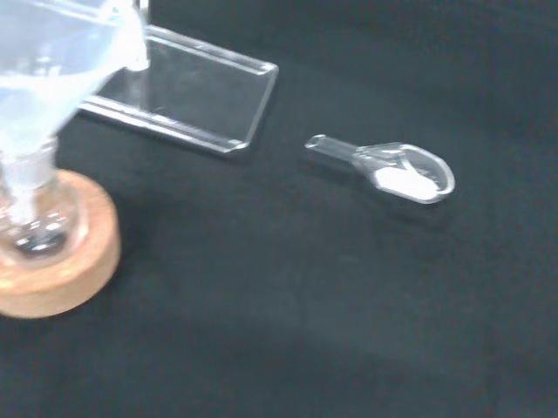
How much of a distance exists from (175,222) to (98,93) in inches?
4.87

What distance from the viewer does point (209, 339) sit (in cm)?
29.8

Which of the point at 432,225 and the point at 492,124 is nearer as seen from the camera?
the point at 432,225

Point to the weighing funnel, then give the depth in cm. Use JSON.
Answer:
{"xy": [392, 170], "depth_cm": 39.1}

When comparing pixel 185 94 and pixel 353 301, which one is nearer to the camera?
pixel 353 301

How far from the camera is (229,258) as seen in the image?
32.9 centimetres

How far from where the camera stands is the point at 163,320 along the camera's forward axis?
0.300m

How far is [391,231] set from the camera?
14.22 inches

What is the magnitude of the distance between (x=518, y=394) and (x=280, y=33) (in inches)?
13.09

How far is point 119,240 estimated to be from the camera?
0.323 metres

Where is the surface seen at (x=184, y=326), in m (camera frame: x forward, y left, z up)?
(0.299, 0.054, -0.066)

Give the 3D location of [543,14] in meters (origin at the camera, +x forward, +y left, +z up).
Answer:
(0.560, -0.273, 0.204)

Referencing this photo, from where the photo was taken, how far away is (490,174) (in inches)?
16.09

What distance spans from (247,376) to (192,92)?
0.718ft

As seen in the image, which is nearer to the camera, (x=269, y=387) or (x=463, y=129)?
(x=269, y=387)

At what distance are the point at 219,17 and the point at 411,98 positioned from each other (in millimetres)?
179

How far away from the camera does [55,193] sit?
0.884ft

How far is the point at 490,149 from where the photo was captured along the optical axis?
1.393ft
